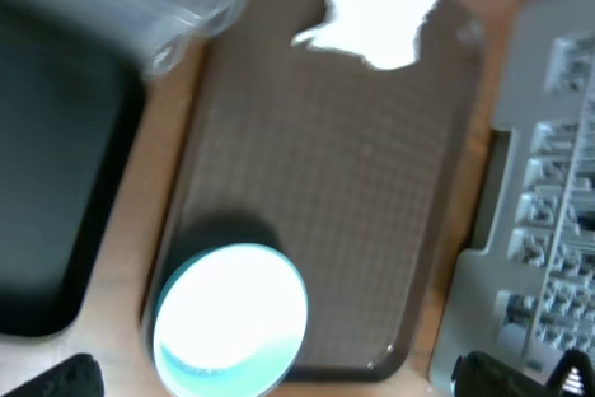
Shifting the gripper to the camera's right: is that moving closer to the tissue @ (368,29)?
(1) no
(2) yes
2
If the image gets a direction arrow showing which way the tissue must move to reach the gripper, does it point left or right?
(1) left
(2) right
1
